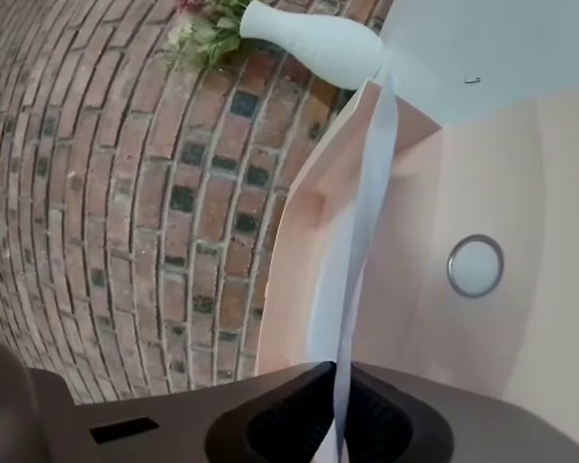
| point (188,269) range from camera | 39.1 cm |
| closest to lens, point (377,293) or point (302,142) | point (377,293) |
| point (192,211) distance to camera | 37.3 cm |
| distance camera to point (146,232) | 36.9 cm |
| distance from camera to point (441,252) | 9.1 cm |
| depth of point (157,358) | 41.8 cm |
